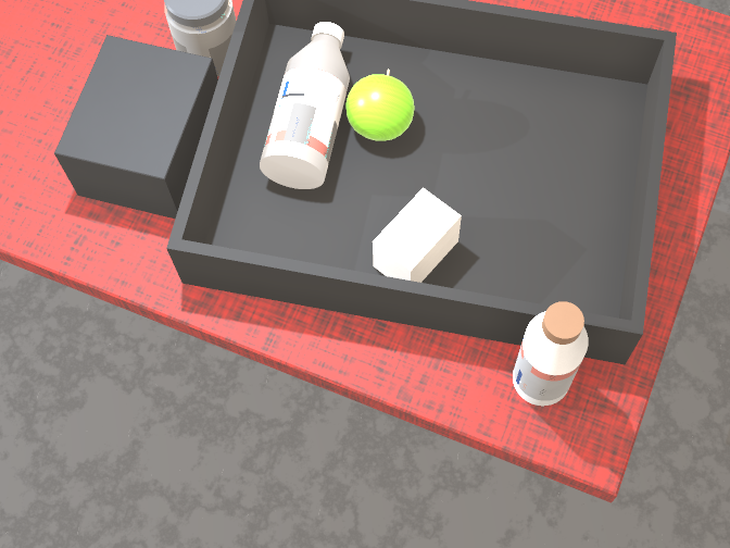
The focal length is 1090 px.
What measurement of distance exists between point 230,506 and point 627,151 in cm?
93.3

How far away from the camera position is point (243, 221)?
39.77 inches

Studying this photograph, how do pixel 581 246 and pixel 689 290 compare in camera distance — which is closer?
pixel 581 246

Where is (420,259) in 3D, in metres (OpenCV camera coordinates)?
(0.048, -0.013, 0.931)

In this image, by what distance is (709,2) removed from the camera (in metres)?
2.05

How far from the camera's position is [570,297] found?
0.97 metres

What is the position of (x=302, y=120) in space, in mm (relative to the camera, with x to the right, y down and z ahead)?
(-56, -138, 981)

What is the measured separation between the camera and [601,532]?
166.1 cm

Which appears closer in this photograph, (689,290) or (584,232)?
(584,232)

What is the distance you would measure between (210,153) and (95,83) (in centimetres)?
12.5

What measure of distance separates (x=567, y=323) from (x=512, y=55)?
0.35 m

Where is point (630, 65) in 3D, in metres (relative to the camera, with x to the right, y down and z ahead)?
(0.253, -0.198, 1.038)

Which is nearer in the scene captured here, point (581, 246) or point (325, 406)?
point (581, 246)

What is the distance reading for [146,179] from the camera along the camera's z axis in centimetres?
95.3

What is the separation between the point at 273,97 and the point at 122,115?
16.0 cm

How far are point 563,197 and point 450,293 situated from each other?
18.3 centimetres

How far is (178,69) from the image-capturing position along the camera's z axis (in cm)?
98.7

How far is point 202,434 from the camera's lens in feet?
5.71

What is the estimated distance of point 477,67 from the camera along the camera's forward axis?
3.515 feet

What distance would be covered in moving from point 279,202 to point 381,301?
156 mm

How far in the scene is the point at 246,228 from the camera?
1.01m
